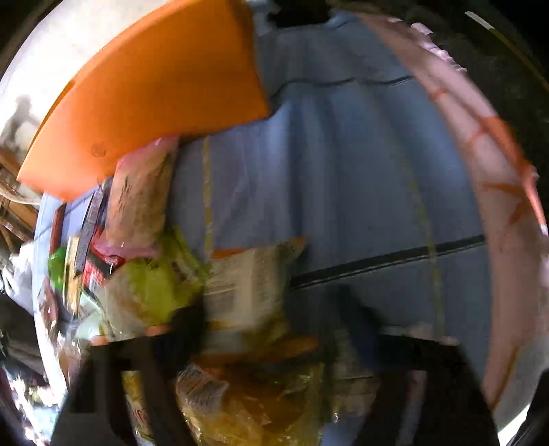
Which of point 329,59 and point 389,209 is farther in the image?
point 329,59

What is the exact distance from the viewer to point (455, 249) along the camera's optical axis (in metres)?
0.128

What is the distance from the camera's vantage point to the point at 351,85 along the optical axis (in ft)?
0.591

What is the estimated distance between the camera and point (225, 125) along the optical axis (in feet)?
0.469

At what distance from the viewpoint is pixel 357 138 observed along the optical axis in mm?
164

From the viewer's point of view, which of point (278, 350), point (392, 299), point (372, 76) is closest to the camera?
point (278, 350)

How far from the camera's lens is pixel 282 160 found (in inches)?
6.22

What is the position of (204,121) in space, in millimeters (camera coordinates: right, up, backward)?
(-53, 83, -135)

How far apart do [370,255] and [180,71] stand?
174 millimetres

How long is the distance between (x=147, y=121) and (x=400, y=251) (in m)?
0.210

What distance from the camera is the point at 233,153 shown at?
160 millimetres

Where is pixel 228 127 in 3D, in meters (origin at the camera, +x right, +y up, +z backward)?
(-0.036, 0.083, -0.147)

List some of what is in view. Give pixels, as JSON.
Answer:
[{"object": "orange-edged clear packet", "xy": [247, 288]}, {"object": "green packet", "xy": [154, 288]}]

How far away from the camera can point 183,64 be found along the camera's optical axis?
8.3 cm

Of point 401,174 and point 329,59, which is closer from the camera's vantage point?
point 401,174

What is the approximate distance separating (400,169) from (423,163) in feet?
0.105

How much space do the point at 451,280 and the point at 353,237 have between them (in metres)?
0.097

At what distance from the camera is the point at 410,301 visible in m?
0.127
